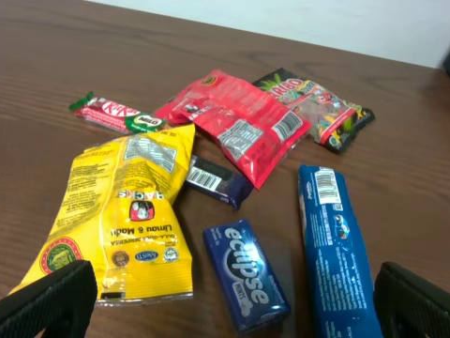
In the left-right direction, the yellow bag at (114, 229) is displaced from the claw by 8cm to the left.
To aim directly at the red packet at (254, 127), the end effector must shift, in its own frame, down.
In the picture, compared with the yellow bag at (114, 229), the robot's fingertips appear lower.
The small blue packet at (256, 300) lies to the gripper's right.
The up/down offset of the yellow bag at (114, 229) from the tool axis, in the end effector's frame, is 5cm down.
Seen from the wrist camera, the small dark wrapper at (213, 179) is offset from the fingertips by 2cm to the left.
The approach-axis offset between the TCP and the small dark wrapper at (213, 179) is 18cm.
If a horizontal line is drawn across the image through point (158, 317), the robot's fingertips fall above it.
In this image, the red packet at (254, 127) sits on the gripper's right.
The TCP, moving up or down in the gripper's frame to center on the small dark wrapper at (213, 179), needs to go 6cm down.
